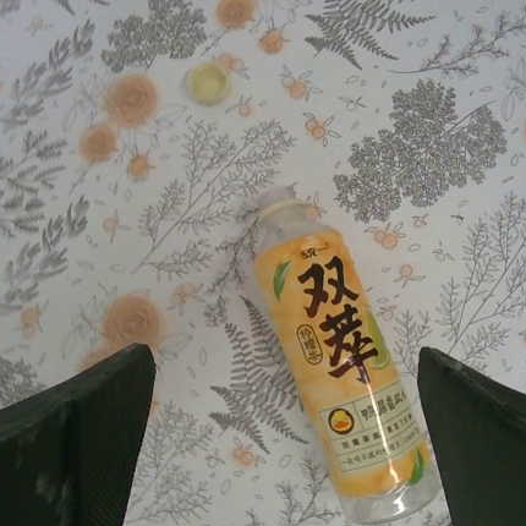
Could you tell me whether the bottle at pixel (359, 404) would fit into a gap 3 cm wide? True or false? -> False
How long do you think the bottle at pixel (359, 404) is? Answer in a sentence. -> The estimate for the length of the bottle at pixel (359, 404) is 21.2 cm.
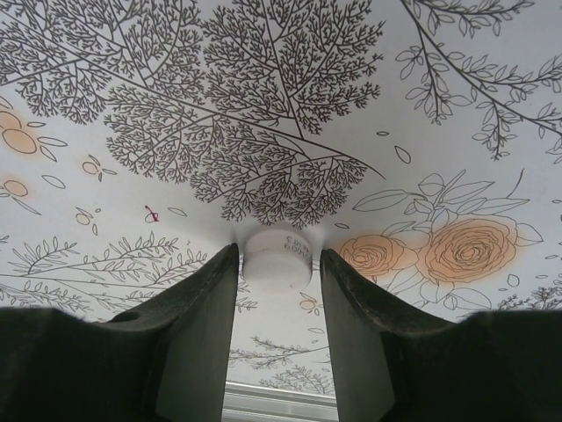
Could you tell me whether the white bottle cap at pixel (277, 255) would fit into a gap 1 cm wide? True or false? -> False
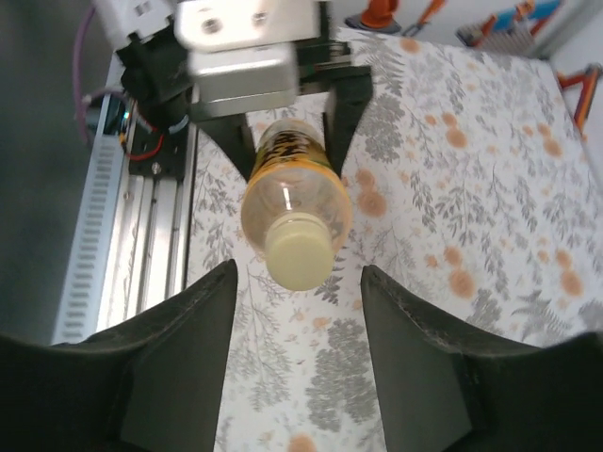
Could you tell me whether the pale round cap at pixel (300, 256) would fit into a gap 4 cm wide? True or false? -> True
